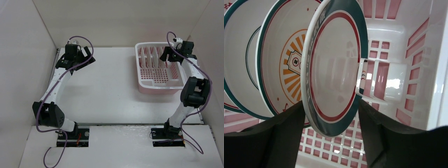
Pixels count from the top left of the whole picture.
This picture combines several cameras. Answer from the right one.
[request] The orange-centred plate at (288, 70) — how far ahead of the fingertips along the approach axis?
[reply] About 4.1 centimeters
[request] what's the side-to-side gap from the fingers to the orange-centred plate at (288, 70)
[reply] Left: 5.3 centimeters
